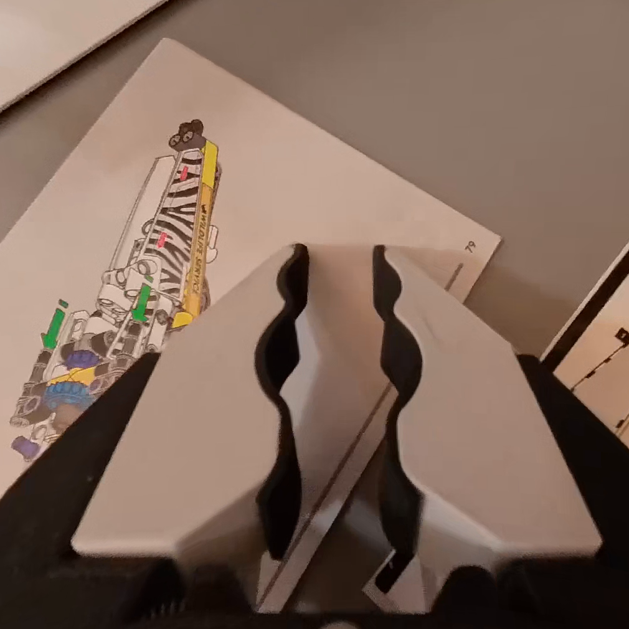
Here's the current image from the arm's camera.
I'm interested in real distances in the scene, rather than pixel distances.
[INFO] measured distance pixel (141, 459) to pixel (594, 419): 0.07 m
[INFO] camera depth of pixel (141, 459): 0.08 m
[INFO] pixel (141, 335) depth (from camera): 0.15 m
[INFO] pixel (594, 419) distance from viewpoint: 0.08 m
[INFO] deeper of pixel (184, 252) and pixel (81, 491): Pixel (184, 252)
[INFO] farther target (pixel (569, 15), pixel (156, 416)): Pixel (569, 15)
